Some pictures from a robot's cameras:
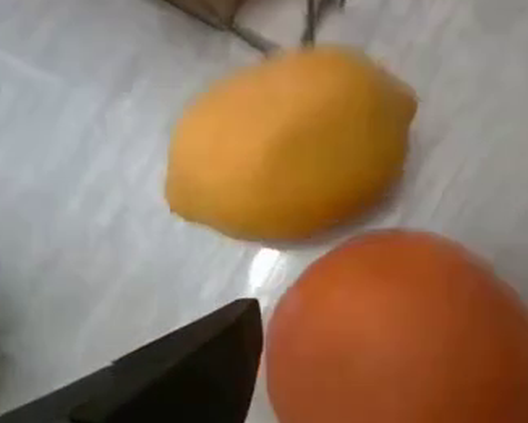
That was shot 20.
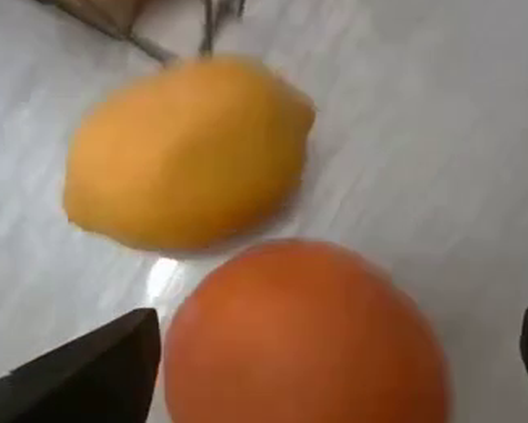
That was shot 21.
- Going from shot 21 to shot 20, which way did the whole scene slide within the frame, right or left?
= right
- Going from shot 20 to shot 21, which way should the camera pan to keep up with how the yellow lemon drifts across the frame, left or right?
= left
